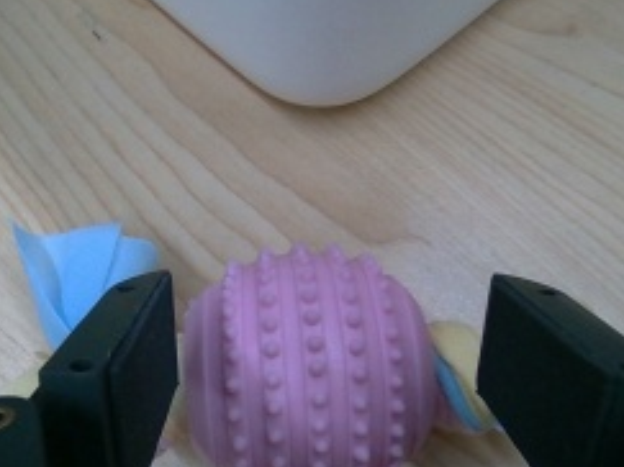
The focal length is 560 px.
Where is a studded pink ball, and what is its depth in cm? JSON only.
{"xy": [309, 370], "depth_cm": 9.0}
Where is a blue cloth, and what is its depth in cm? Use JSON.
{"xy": [83, 260], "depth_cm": 13.7}
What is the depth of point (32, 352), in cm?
16.2
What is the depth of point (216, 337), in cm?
9.5
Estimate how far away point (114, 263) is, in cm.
13.6
